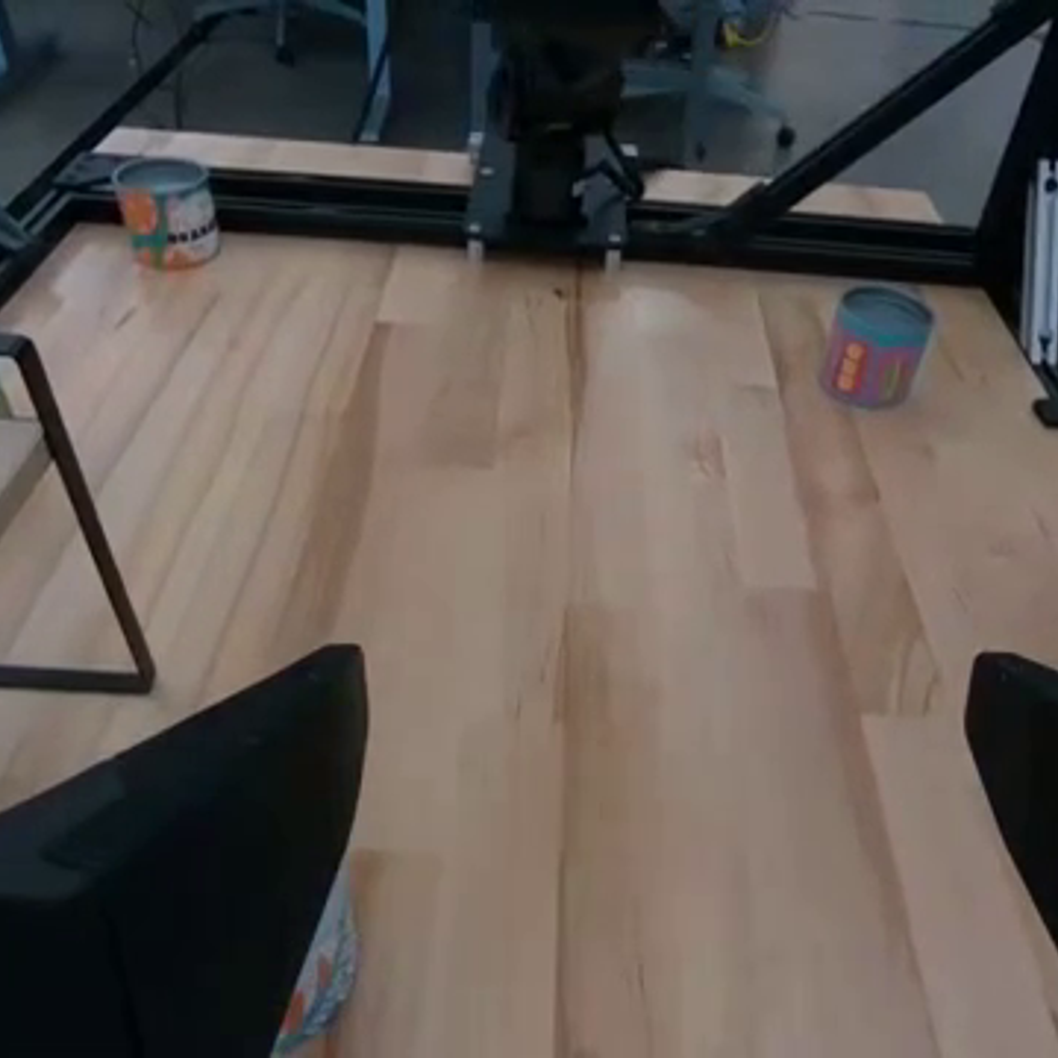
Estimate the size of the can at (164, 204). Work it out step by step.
True size ≈ 7.9 cm
Endpoints: (156, 161), (178, 268)
Size in the image = √((178 − 156)² + (268 − 161)²) = 109 px
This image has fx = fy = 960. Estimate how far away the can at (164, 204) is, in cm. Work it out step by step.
Distance = focal length × true size ÷ size in the image = 960 × 7.9 ÷ 109 = 69.6 cm
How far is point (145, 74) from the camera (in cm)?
321.5
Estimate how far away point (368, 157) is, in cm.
84.6
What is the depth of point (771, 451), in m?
0.59
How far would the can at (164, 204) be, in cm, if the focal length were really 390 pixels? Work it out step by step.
Distance = focal length × true size ÷ size in the image = 390 × 7.9 ÷ 109 = 28.3 cm
